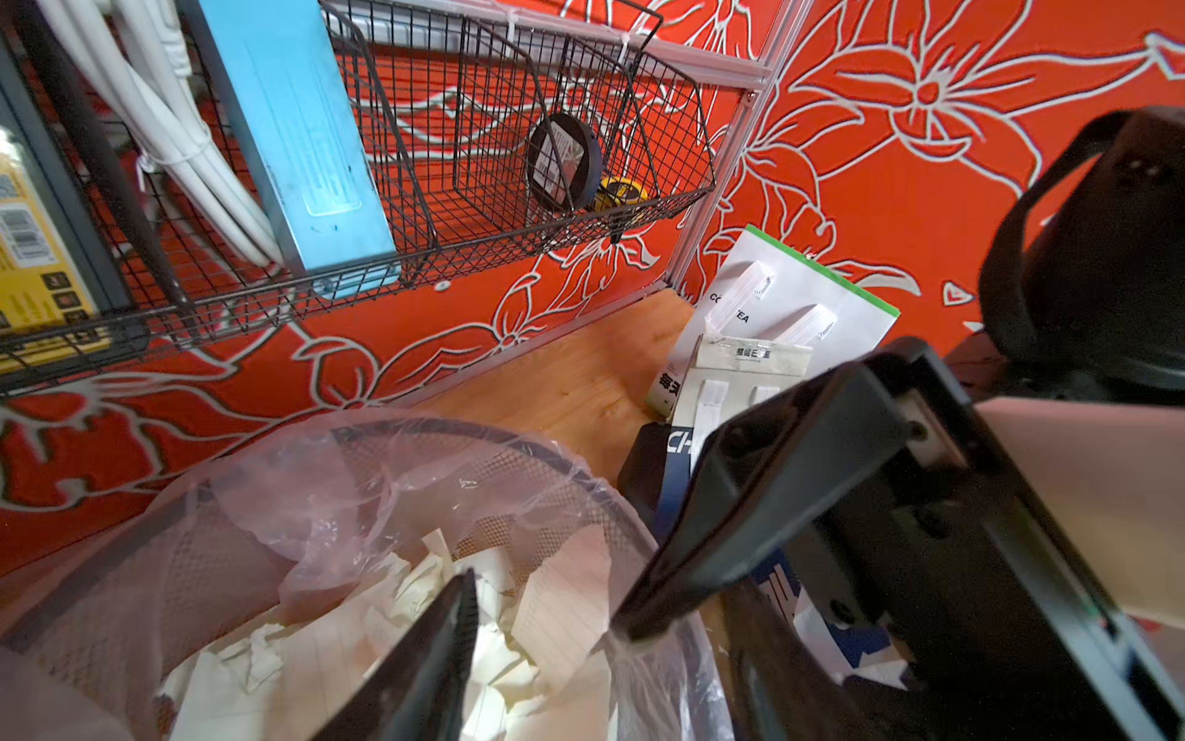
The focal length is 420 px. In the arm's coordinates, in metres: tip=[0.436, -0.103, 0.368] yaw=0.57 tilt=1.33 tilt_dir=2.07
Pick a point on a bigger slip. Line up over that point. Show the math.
Bigger slip: pixel (563, 610)
Going straight down, the gripper lands at: (519, 726)
Error right in the image ≈ 0.014 m
Error up in the image ≈ 0.040 m
Image right, in the arm's axes = (cos(yaw), sin(yaw)) = (cos(0.57), sin(0.57)) = (0.842, 0.540)
Image up, in the arm's axes = (-sin(yaw), cos(yaw)) = (-0.540, 0.842)
Move = error right × image right + error up × image up = 0.014 × (0.842, 0.540) + 0.040 × (-0.540, 0.842) = (-0.010, 0.041) m
Target = tip + move = (0.436, -0.103) + (-0.010, 0.041) = (0.426, -0.062) m
Length of the move = √((-0.010)² + 0.041²) = 0.042 m
Lined up already (within 0.02 m)? 0.042 ≥ 0.02, so no
